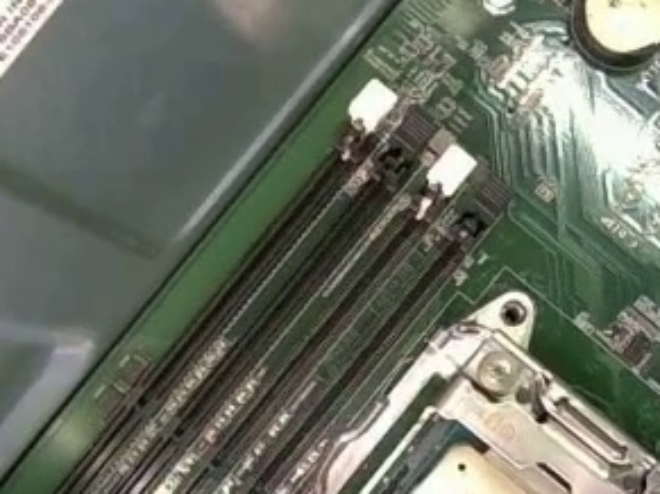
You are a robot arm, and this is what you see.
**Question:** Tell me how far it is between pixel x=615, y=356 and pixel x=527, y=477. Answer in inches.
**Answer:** 1.3

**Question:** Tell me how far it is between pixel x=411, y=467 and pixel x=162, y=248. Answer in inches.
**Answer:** 2.8

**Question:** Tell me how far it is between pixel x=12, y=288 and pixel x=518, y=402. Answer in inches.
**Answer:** 4.1

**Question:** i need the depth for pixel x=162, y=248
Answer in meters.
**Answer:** 0.190

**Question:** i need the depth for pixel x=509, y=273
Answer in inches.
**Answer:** 7.8

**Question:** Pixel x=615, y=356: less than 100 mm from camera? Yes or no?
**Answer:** No

